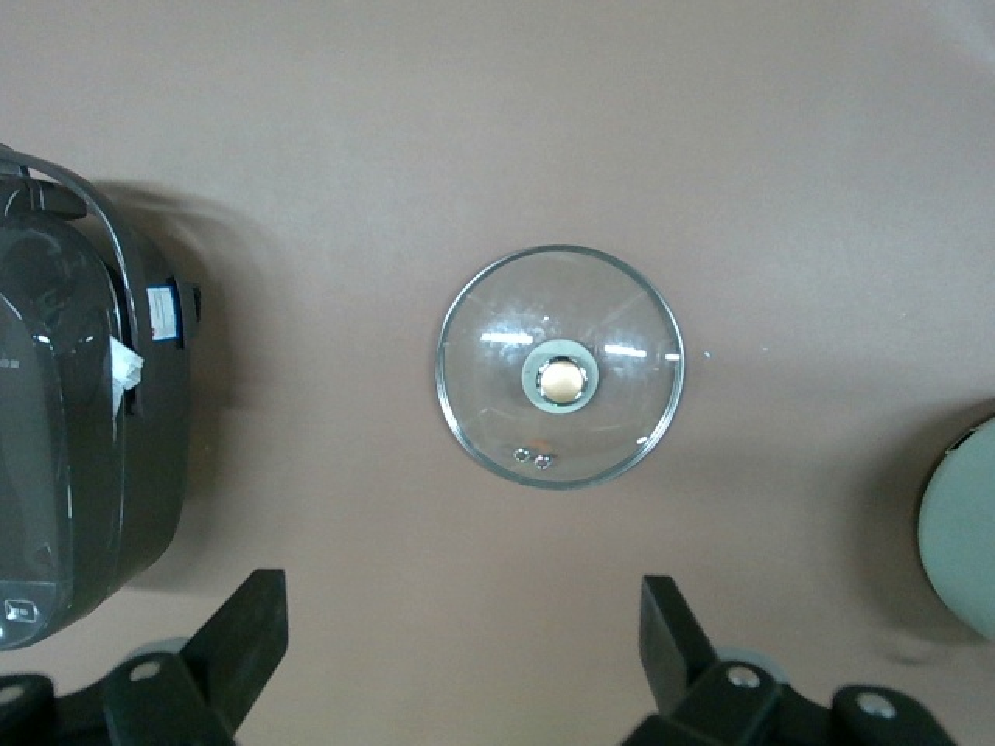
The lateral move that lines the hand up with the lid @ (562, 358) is 6.3 centimeters to the right.
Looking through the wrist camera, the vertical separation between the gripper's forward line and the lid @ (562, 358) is 4.8 centimeters up.
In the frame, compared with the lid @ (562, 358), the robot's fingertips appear lower.
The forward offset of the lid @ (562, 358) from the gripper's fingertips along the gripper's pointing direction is 38.3 centimeters.
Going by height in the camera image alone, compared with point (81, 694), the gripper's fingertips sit higher.
